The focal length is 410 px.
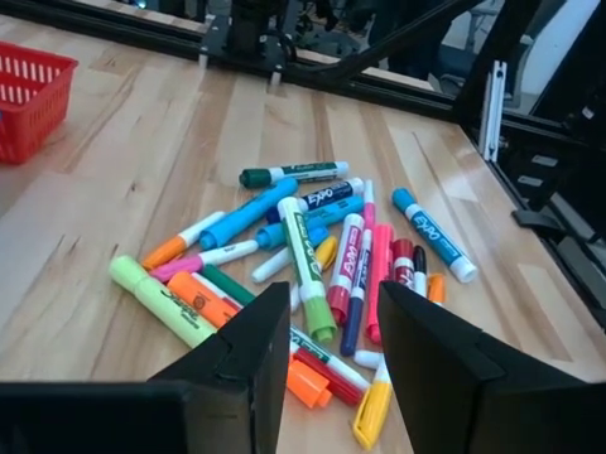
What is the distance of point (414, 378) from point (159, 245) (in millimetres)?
256

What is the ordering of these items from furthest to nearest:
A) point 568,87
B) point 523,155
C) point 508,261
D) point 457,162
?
point 568,87
point 523,155
point 457,162
point 508,261

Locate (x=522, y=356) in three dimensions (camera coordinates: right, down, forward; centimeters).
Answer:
(3.6, 2.1, 6.6)

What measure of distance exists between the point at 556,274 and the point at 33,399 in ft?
1.530

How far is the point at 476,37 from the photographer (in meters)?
2.340

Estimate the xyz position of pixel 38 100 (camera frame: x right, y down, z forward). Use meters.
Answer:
(-0.206, -0.099, 0.315)

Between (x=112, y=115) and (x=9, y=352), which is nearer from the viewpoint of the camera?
(x=9, y=352)

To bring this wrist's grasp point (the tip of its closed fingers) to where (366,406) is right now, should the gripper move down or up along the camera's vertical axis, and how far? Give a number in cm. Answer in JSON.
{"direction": "down", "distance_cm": 8.3}

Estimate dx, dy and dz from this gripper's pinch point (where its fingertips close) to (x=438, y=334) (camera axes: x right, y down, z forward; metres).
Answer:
(0.015, -0.001, -0.036)

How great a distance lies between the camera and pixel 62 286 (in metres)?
0.255

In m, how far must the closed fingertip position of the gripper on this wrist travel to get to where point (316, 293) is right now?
0.165

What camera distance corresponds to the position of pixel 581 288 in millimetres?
398

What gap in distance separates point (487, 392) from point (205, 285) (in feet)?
0.763

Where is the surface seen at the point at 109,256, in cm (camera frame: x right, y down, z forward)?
(-13.5, 2.1, 28.3)

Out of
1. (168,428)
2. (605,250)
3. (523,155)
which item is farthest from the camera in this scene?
(605,250)

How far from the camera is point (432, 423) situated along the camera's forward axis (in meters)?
0.075

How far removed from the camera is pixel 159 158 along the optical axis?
0.386 metres

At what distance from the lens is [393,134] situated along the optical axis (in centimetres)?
56.7

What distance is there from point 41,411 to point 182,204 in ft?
1.051

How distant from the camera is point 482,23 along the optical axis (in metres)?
2.296

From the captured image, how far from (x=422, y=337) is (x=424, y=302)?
0.050 feet

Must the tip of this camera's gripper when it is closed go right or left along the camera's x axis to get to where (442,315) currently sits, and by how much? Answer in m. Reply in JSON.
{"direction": "right", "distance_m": 0.019}

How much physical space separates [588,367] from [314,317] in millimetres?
230

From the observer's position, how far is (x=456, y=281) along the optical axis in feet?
1.176

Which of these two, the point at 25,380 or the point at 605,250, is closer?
the point at 25,380

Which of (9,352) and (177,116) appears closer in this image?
(9,352)

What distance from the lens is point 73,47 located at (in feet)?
1.716
